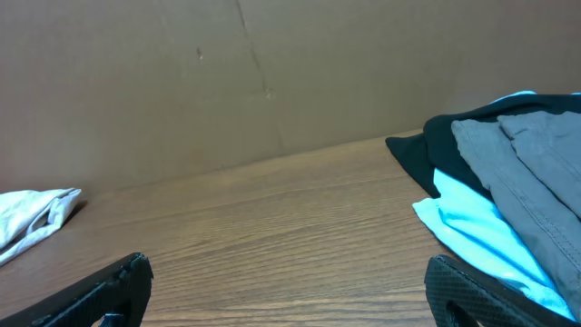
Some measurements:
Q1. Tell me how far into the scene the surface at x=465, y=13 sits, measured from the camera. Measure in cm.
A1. 50.8 cm

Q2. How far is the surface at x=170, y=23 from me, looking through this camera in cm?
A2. 54.1 cm

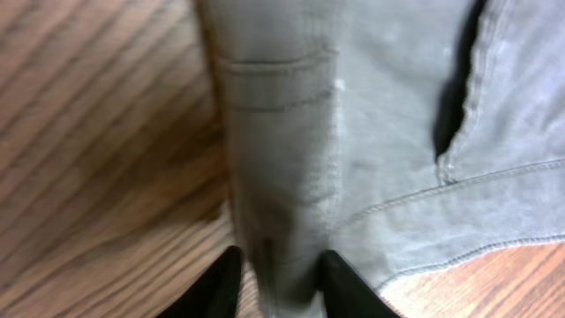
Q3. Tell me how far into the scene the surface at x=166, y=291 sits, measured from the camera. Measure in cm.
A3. 11.1 cm

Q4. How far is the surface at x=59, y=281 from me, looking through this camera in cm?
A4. 10.1 cm

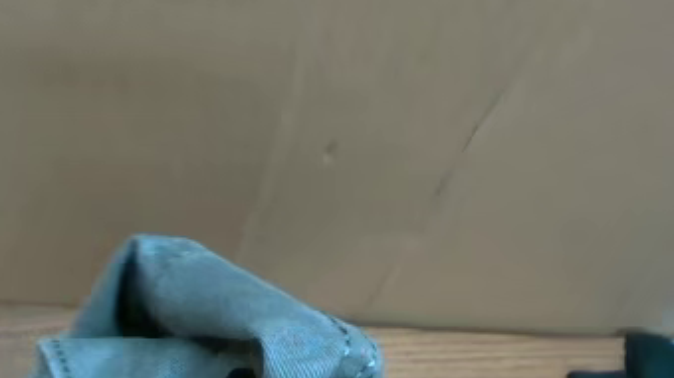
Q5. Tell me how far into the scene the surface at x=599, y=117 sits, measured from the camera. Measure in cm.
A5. 45.0 cm

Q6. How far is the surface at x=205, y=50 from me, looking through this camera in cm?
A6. 35.7 cm

